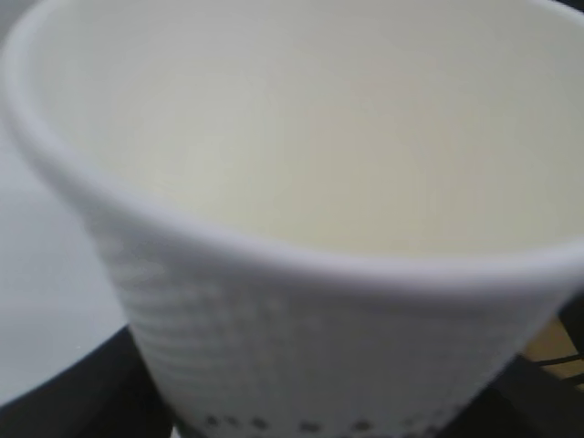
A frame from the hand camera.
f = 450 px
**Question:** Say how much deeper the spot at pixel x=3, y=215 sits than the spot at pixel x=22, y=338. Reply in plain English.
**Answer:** 6.8 cm, approximately.

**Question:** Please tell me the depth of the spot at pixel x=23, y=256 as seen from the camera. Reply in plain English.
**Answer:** About 26.5 cm from the camera.

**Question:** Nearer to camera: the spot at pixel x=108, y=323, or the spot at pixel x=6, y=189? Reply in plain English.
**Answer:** The spot at pixel x=108, y=323 is closer.

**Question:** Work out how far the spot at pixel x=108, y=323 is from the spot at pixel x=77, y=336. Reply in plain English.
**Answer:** roughly 1.5 cm

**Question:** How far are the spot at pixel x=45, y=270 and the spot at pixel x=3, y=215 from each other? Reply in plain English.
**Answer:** Around 6.2 cm.

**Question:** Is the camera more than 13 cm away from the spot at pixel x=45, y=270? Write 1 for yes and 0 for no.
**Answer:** 1

